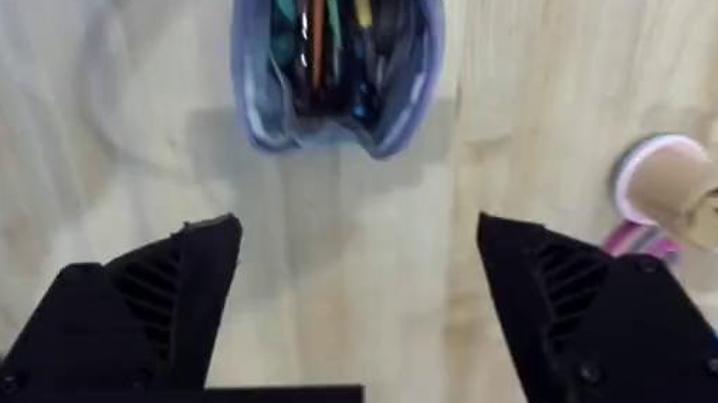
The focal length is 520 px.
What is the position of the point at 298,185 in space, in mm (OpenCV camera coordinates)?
(-46, -13, 397)

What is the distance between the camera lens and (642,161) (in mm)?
418

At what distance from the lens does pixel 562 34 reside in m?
0.377

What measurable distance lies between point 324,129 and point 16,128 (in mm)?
206

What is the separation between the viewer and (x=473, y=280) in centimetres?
46.6

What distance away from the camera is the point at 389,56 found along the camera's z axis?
31.7 cm

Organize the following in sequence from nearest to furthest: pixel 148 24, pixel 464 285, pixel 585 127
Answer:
pixel 148 24 < pixel 585 127 < pixel 464 285

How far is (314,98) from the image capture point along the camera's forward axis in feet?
1.093

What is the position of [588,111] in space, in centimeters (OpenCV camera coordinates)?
(18.0, -7.1, 40.9)

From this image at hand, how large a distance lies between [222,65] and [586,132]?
286mm

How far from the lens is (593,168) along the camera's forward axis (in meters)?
0.433

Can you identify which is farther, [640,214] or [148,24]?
[640,214]

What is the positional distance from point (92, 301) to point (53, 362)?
2.1 cm

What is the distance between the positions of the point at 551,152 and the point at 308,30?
0.740ft

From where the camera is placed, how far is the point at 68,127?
13.75 inches

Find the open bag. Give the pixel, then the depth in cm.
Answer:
(337, 43), 31.4 cm

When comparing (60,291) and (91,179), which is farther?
(91,179)

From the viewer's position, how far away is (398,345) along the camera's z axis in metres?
0.486
